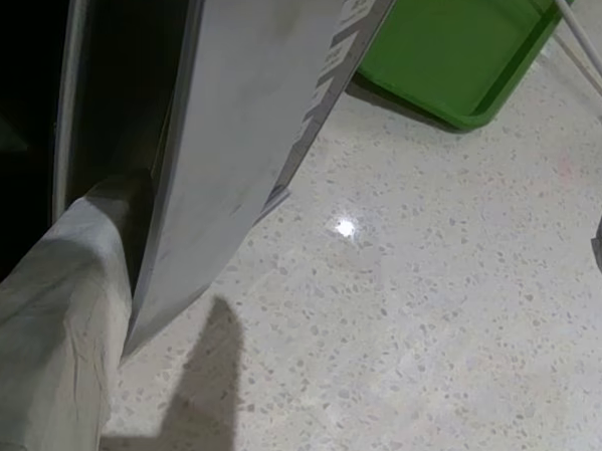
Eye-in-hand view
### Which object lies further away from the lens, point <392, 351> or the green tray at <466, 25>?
The green tray at <466, 25>.

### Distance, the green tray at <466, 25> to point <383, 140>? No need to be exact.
13 centimeters.

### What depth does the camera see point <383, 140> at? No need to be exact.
38 centimeters.

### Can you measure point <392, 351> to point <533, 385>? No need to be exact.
8 centimeters.

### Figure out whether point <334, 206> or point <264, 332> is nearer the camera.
Point <264, 332>.

